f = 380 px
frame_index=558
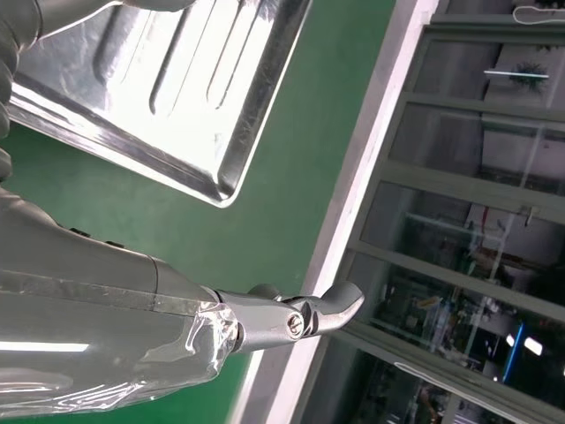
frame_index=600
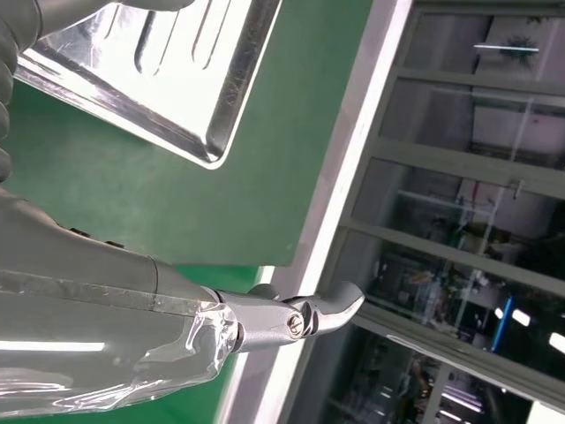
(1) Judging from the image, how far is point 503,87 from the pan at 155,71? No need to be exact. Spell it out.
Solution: Two hundred seventy-seven centimetres.
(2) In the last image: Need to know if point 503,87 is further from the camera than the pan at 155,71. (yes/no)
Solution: Yes.
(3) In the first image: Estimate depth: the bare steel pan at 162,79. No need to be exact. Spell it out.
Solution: Twenty-five centimetres.
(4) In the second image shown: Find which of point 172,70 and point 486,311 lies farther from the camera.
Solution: Point 486,311.
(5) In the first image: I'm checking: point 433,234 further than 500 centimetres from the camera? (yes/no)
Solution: No.
